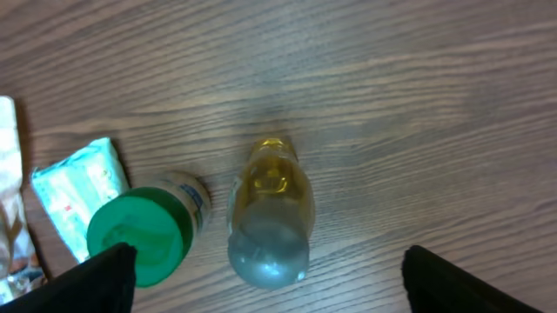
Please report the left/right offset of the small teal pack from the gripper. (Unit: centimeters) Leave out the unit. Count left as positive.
17.1

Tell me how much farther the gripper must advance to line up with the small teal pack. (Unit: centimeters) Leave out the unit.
13.3

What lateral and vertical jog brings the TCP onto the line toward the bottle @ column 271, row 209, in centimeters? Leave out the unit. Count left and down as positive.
[0.2, -0.5]

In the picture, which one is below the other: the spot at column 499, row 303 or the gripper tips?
the spot at column 499, row 303

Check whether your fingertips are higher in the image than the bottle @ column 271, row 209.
no

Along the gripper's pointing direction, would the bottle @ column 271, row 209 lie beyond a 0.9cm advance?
yes

